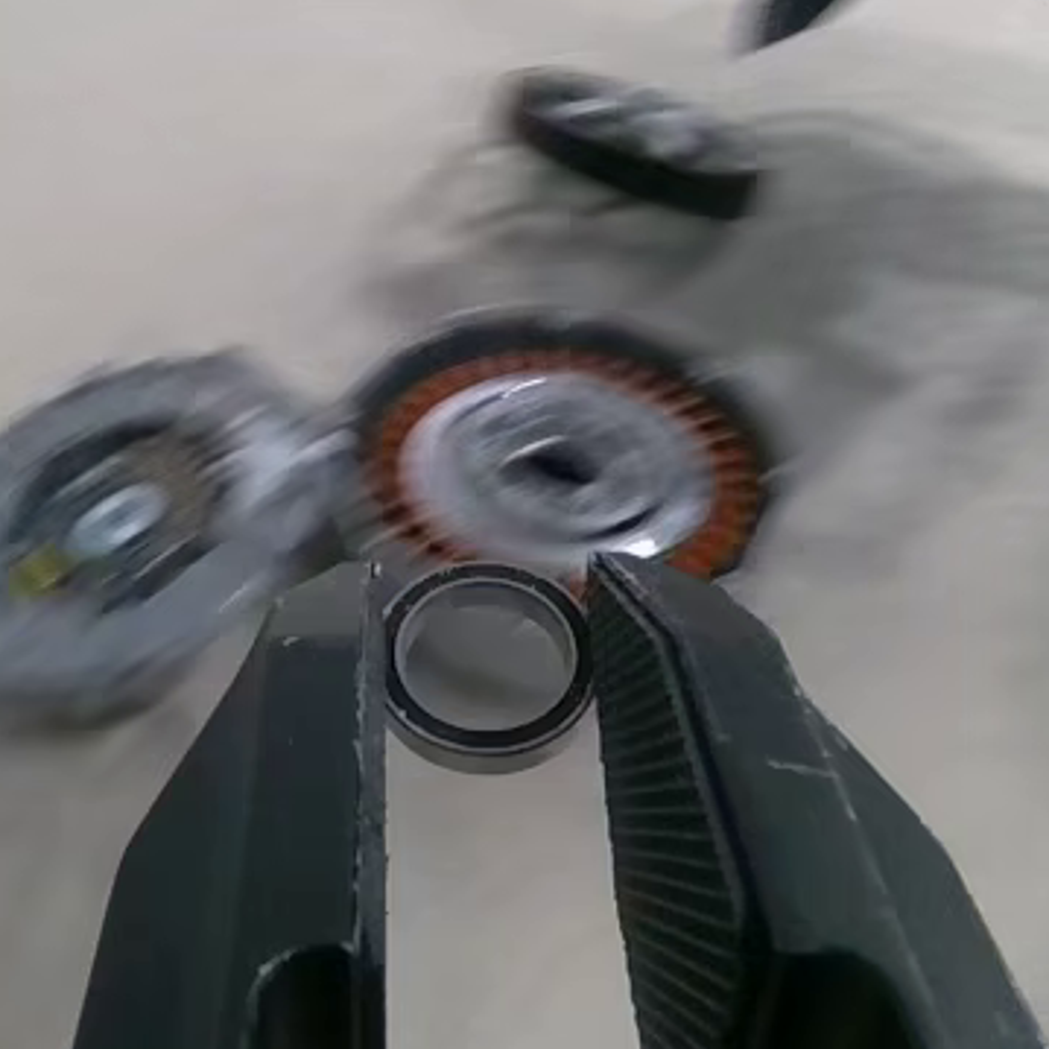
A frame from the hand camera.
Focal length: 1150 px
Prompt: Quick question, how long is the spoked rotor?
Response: 3.0 in

